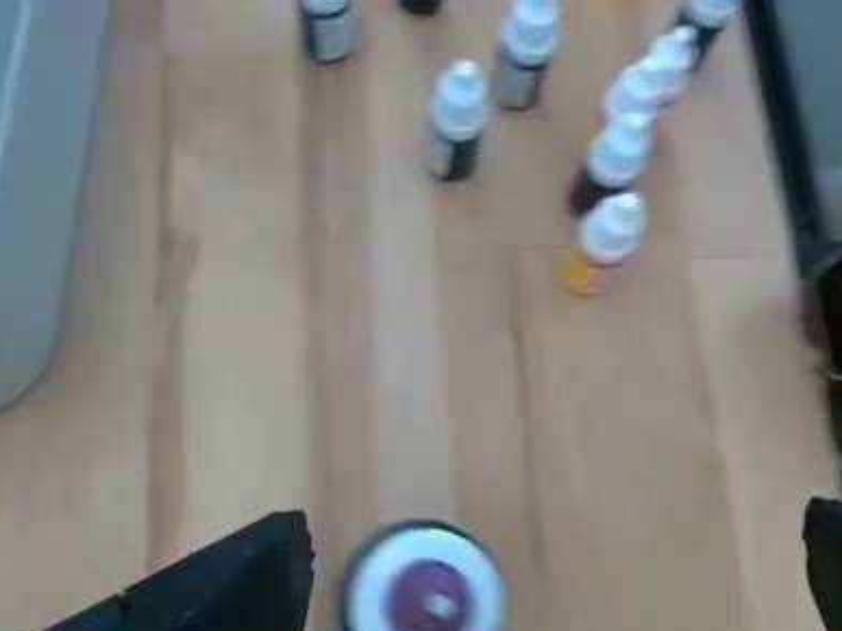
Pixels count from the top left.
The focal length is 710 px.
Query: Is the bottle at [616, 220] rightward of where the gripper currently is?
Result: yes
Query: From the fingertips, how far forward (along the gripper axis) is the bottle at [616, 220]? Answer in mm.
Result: 132 millimeters
